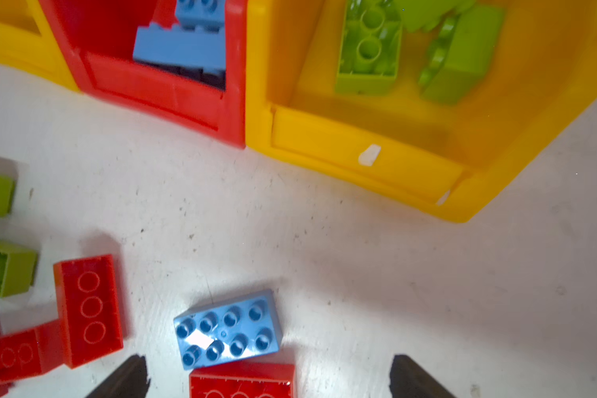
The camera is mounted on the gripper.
For the blue brick seen at (x=226, y=332) to get to the yellow bin seen at (x=545, y=87), it must be dragged across the image to the right.
The side of the image the red lego seen at (x=242, y=393) must move toward to reach the yellow bin seen at (x=545, y=87) is the right.
the blue brick seen at (x=226, y=332) is the destination; in depth from the camera, the yellow bin seen at (x=545, y=87) goes farther
